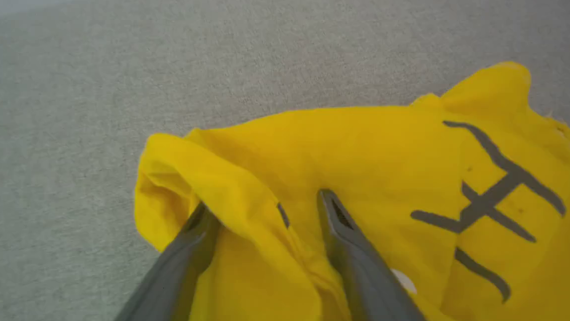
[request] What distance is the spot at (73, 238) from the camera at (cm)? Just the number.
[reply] 12.2
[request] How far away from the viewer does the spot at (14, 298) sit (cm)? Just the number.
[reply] 10.8
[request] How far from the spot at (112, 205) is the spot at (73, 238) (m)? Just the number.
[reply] 0.025
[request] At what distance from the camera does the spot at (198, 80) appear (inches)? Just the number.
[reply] 6.7
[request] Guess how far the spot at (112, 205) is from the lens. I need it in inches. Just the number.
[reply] 5.2
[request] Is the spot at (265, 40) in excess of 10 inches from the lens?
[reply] no
